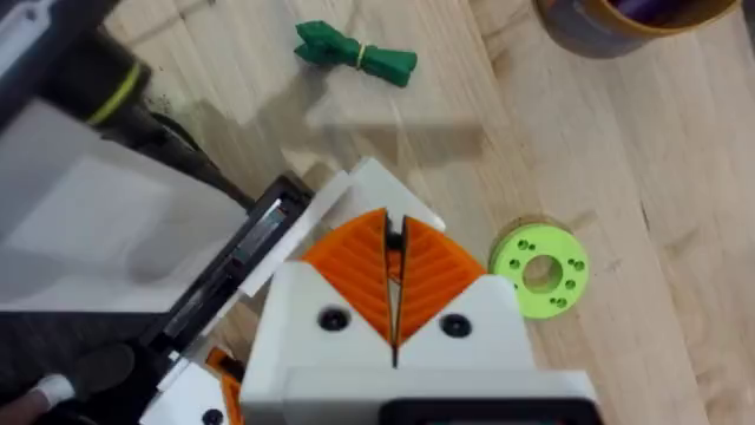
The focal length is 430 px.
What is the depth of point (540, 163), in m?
0.393
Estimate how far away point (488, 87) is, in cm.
37.8
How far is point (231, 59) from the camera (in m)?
0.361
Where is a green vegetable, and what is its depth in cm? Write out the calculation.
Location: (353, 53)
Opposite edges: (300, 37), (414, 67)
Span in the image = sqrt((414 - 300)**2 + (67 - 37)**2) = 118 px
Real span ~ 9.4 cm
Depth = focal length * real span / span in the image = 430 * 9.4 / 118 = 34.3 cm
